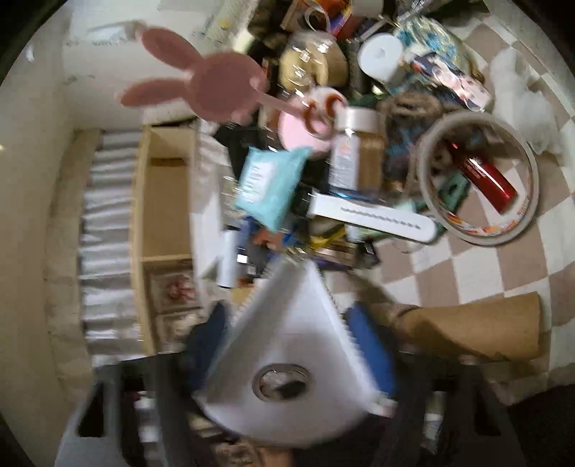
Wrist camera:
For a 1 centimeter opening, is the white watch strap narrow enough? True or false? False.
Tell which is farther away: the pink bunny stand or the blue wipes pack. The blue wipes pack.
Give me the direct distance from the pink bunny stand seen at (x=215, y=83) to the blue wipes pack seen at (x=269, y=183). 13.7 centimeters.
